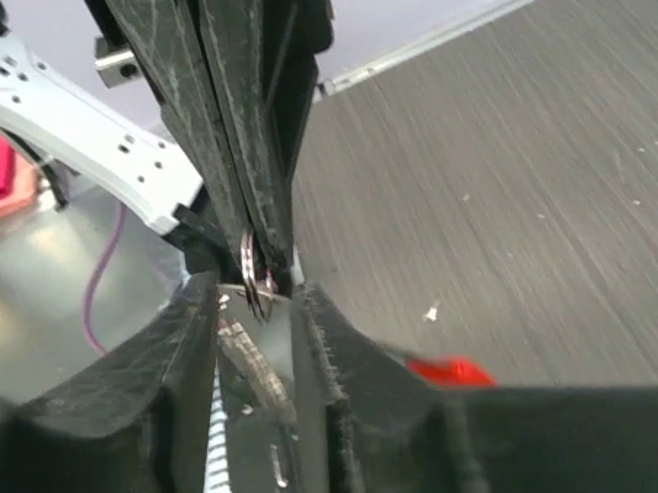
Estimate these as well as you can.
(1) How far apart are the surface at (168,428) and the surface at (149,216) in real space, point to point?
Solution: 430 mm
(2) How far apart are the surface at (426,150) and the surface at (312,254) in real space, point to point?
Solution: 156 mm
(3) How far apart are the surface at (474,13) and the surface at (145,16) in real space, point to point?
Solution: 685 mm
(4) Find out if the surface at (620,305) is farther than 850 mm from the camera
Solution: nope
